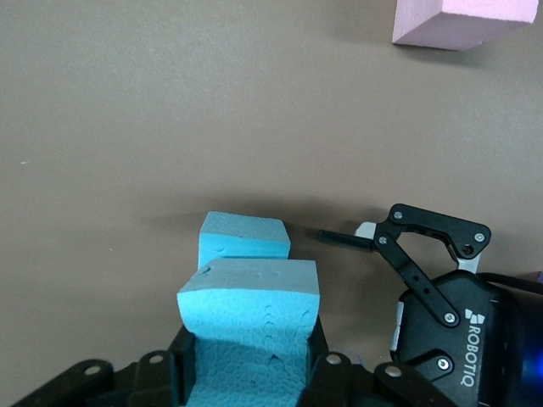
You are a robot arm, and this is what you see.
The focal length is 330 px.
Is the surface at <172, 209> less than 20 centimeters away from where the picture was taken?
No
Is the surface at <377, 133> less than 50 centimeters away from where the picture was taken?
Yes
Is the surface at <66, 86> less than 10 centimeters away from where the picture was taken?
No
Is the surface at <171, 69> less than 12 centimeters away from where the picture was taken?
No
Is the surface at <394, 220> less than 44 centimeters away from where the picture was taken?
Yes
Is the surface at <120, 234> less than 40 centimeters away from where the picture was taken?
Yes
